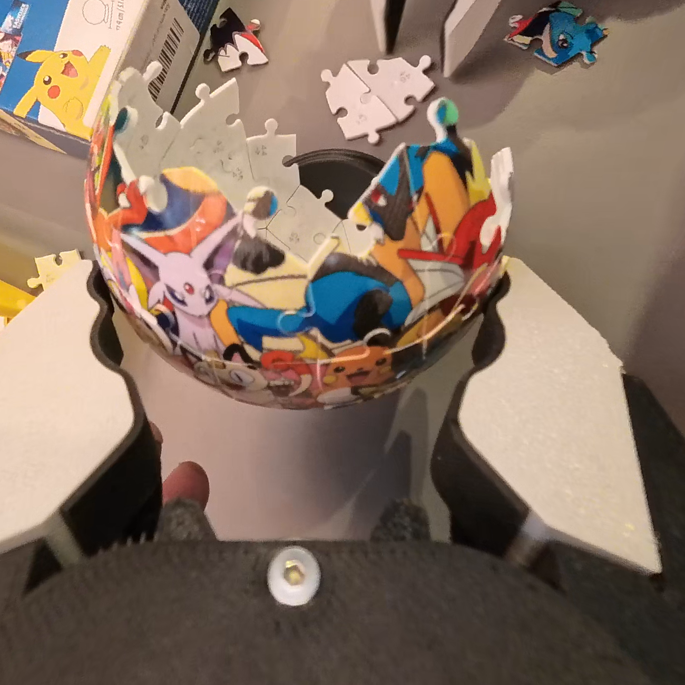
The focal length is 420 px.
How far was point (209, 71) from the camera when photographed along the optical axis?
0.206 metres

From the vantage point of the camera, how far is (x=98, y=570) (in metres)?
0.051

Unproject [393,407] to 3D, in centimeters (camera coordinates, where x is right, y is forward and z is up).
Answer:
(2.1, 20.3, -2.7)

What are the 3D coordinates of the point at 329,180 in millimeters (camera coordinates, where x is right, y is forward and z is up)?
(-7, 193, 78)

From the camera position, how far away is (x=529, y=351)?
0.091 m

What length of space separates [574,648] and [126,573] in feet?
0.160

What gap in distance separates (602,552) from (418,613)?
2.8cm

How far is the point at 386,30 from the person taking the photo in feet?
0.593

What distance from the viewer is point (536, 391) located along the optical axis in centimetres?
8.3

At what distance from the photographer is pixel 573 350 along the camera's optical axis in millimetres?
92

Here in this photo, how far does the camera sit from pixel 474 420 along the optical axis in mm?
77

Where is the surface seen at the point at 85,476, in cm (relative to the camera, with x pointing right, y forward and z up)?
(-3.9, 6.3, -1.9)

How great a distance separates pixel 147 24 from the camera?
16.5cm

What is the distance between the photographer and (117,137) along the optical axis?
0.253ft
